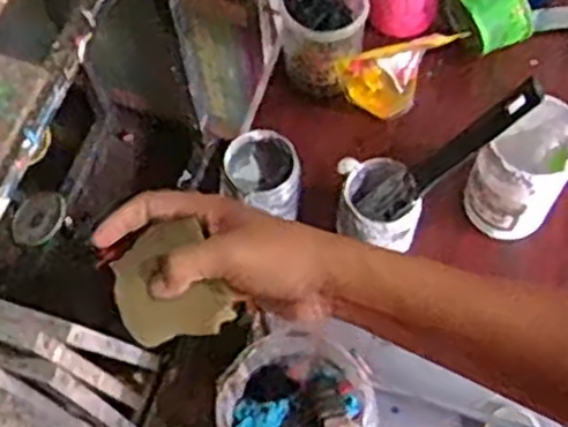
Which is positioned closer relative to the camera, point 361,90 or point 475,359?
point 475,359

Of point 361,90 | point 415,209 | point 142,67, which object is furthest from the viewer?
point 142,67

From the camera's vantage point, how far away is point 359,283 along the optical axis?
1.551 ft

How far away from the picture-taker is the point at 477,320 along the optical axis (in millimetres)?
466

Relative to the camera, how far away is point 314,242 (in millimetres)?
471

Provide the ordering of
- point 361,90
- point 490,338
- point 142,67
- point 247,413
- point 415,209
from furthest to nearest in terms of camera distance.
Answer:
point 142,67
point 247,413
point 361,90
point 415,209
point 490,338

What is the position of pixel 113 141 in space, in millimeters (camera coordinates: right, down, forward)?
(-333, -141, 1631)

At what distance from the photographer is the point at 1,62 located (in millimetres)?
948

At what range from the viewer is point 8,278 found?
1.576m

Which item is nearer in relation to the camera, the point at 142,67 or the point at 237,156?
the point at 237,156

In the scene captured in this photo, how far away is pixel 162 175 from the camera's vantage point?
1.674 meters

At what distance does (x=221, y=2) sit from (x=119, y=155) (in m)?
0.494

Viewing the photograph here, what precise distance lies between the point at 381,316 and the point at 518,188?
1.271 feet

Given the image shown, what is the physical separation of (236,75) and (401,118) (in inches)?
18.60

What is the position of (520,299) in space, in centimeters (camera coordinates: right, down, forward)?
(13.1, 4.8, 46.0)

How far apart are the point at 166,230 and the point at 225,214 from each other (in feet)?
0.126

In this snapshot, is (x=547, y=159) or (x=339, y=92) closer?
(x=547, y=159)

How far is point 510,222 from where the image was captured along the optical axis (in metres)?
0.871

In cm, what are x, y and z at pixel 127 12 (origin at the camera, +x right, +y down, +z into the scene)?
(-28.2, -36.4, 151.1)

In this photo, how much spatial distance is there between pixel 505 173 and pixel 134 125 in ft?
3.180

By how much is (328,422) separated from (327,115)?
602 mm

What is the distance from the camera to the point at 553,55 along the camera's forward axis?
102.4 cm

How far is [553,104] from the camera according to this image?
814 millimetres
